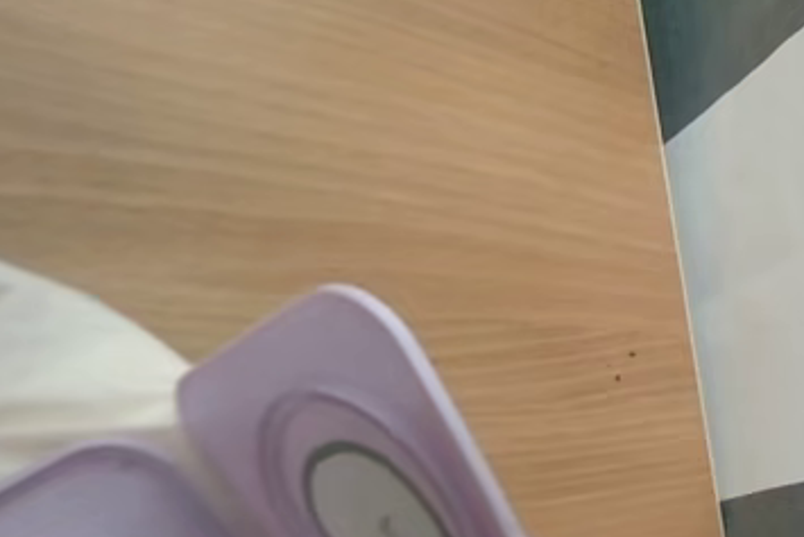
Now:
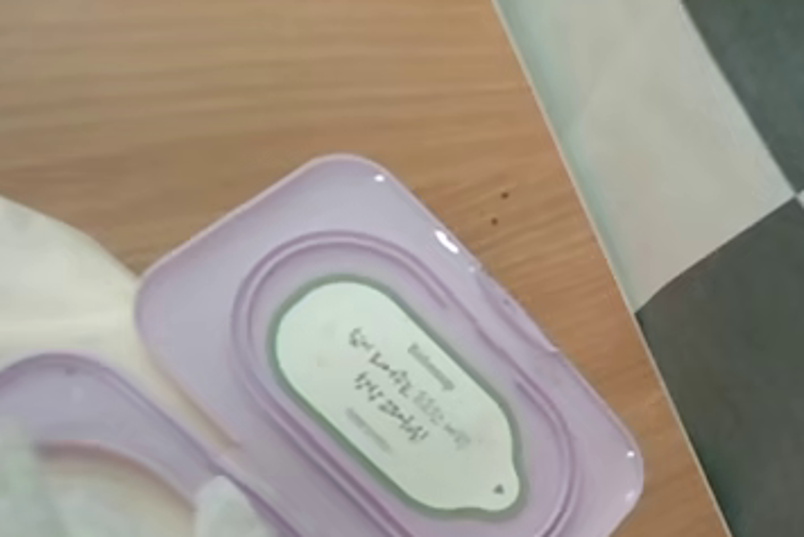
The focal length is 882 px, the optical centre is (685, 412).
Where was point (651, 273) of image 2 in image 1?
[752, 474]
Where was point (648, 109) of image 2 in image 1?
[797, 315]
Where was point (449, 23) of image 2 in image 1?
[632, 178]
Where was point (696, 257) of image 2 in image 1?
out of view
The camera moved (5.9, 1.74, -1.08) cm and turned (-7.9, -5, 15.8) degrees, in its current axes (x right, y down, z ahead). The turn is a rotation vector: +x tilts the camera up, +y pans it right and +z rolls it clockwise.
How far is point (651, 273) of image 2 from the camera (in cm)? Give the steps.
In image 1: (752, 474)
Lens distortion: small
Without the rotation = (752, 474) rotated by (7.9, 5, -15.8) degrees = (827, 322)
Parallax in x = 827 − 651 = 176 px
Pixels from centre = 827 − 685 = 142 px
Depth = (focal length × move right − pixels from centre × move ahead) ÷ parallax = (882 × 5.9 − 142 × (-1.08)) ÷ 176 = (5203.8 − (-153.36)) ÷ 176 = 5357.16 ÷ 176 = 30.4 cm
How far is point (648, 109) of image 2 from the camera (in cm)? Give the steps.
In image 1: (797, 315)
Lens distortion: small
Without the rotation = (797, 315) rotated by (7.9, 5, -15.8) degrees = (830, 149)
Parallax in x = 830 − 648 = 182 px
Pixels from centre = 830 − 685 = 145 px
Depth = (focal length × move right − pixels from centre × move ahead) ÷ parallax = (882 × 5.9 − 145 × (-1.08)) ÷ 182 = (5203.8 − (-156.6)) ÷ 182 = 5360.4 ÷ 182 = 29.5 cm
